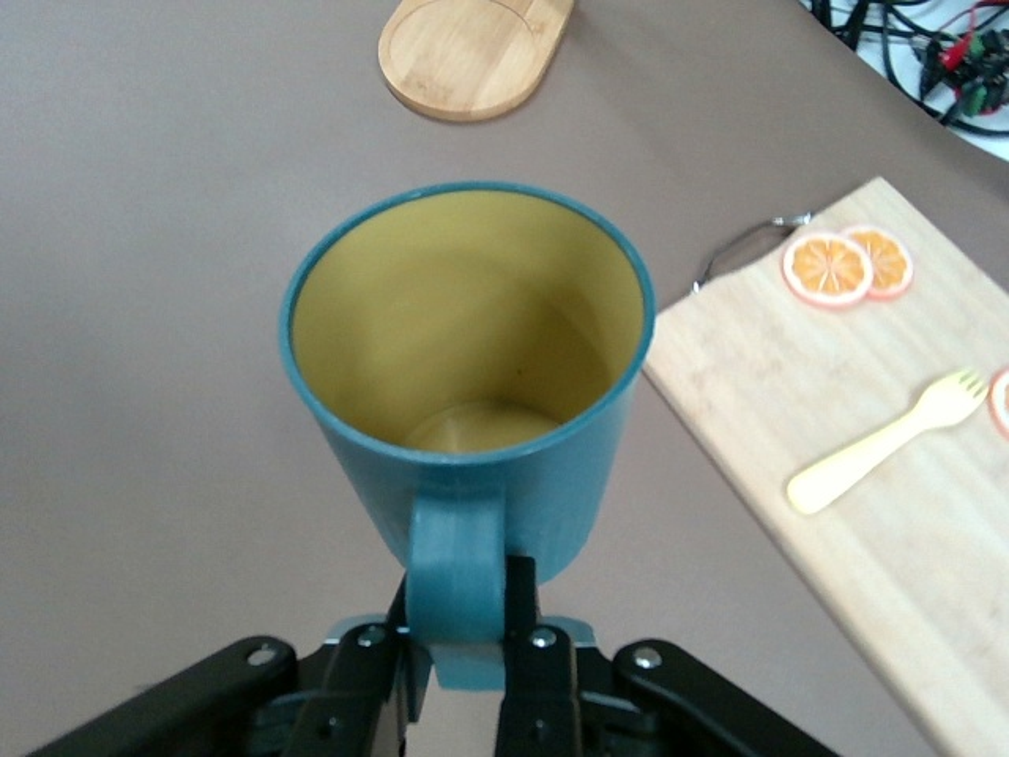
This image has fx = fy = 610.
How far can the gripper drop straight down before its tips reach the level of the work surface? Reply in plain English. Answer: The tips are 20.7 centimeters up.
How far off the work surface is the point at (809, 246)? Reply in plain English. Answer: It's 2.2 centimeters up.
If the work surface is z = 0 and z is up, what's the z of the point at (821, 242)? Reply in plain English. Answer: Its height is 2.3 centimeters.
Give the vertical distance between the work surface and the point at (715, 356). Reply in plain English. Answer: It's 1.6 centimeters up.
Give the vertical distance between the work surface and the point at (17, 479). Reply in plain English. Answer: It's 0.0 centimeters up.
